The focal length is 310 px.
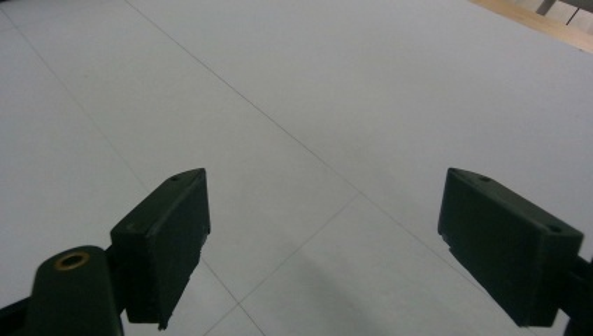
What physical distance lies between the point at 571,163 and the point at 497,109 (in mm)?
61

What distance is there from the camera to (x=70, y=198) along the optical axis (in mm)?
171

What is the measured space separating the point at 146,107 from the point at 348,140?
146 mm

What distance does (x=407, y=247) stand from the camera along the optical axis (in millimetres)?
170

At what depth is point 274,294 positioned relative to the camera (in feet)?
0.495

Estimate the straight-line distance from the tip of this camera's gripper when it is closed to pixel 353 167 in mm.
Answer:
92

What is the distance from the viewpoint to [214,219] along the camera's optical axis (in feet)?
0.564

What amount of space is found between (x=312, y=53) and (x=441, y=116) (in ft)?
0.395

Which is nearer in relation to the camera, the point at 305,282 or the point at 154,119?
the point at 305,282

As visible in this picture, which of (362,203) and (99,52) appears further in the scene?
(99,52)

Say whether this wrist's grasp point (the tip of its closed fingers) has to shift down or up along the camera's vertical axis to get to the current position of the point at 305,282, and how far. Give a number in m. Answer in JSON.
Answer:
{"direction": "down", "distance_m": 0.052}

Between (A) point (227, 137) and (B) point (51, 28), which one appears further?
(B) point (51, 28)

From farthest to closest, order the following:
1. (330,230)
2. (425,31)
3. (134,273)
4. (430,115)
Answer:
1. (425,31)
2. (430,115)
3. (330,230)
4. (134,273)

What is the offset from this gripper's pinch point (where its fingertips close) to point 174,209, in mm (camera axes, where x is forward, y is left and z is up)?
(-40, 38, -3)

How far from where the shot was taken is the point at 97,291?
5.2 cm

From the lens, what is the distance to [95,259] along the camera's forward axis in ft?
0.200

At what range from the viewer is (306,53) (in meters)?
0.268

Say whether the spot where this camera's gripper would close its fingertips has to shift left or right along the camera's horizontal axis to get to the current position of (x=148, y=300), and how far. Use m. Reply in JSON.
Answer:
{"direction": "left", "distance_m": 0.041}

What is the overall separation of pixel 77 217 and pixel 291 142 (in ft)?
0.434

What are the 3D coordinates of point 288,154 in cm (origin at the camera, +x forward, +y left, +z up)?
(20.2, 0.5, 0.8)

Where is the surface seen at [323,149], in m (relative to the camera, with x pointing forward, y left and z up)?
(0.207, -0.019, 0.012)

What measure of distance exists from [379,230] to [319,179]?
47mm

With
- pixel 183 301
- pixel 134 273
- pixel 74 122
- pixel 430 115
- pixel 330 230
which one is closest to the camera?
pixel 134 273

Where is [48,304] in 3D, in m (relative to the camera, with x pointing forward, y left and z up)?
(0.050, 0.041, -0.023)

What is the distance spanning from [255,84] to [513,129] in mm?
201

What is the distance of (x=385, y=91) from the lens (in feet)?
0.808

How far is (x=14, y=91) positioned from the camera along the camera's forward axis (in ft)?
0.705
